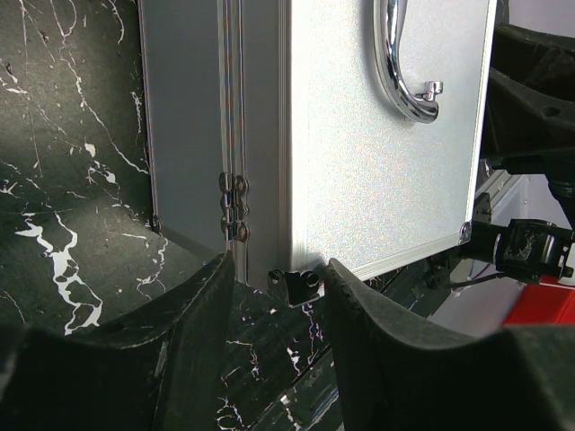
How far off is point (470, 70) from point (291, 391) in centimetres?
35.0

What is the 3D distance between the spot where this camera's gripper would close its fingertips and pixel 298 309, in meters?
0.238

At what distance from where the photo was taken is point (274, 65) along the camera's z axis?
12.6cm

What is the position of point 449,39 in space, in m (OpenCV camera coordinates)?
(0.085, -0.091, 0.176)

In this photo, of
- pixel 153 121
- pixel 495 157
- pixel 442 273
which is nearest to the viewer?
pixel 153 121

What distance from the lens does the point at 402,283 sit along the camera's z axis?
496 mm

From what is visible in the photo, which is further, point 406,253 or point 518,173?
point 518,173

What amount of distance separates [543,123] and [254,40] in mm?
194

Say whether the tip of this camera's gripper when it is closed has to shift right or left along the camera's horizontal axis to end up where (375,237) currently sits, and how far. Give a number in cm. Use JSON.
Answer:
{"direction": "right", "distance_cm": 4.7}

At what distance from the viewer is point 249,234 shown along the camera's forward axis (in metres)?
0.150

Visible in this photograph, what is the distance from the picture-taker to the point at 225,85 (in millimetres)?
150

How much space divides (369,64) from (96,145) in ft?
0.589

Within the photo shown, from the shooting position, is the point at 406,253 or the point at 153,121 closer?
the point at 406,253

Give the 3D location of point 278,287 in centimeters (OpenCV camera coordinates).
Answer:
(-0.1, 2.7, 13.8)

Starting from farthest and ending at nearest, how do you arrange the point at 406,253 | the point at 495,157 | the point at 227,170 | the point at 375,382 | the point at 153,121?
the point at 495,157, the point at 153,121, the point at 406,253, the point at 227,170, the point at 375,382

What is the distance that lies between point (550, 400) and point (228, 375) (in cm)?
33.3

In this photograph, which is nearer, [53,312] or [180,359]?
[180,359]

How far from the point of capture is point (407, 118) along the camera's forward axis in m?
0.165

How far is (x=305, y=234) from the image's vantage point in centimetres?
13.7

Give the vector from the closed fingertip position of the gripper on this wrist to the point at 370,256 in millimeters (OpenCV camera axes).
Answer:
(44, -1, 17)

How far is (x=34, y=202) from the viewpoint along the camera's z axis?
21.3 centimetres

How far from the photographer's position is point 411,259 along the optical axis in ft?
0.620

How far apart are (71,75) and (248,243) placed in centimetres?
16.3

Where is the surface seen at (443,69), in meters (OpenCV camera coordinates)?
(0.082, -0.075, 0.177)

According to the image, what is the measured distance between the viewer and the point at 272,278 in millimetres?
138

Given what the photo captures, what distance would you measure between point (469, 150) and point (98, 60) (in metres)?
0.236

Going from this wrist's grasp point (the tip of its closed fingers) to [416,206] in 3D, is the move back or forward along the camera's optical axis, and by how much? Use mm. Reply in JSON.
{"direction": "forward", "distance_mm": 34}
